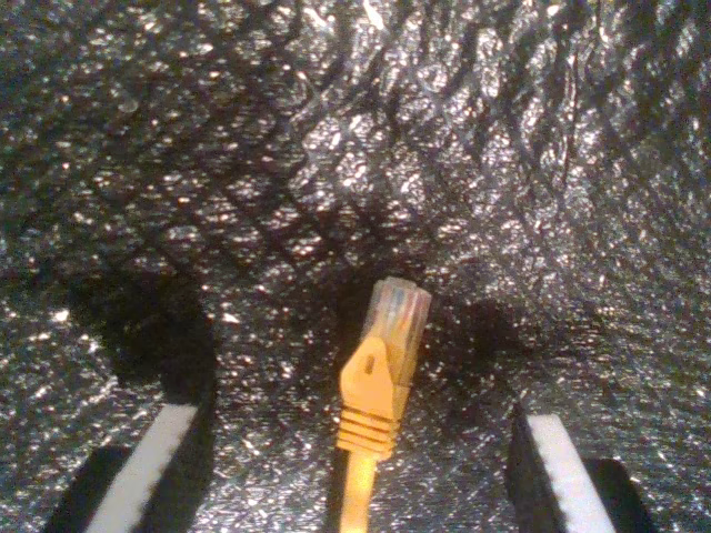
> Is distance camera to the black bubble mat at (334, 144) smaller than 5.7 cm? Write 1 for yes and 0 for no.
0
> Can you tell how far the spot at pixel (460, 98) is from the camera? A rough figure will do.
14 cm
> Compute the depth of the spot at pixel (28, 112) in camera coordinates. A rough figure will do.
12 cm
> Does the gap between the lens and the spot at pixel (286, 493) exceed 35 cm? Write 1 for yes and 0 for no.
0
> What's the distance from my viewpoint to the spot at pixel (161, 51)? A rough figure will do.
13 cm
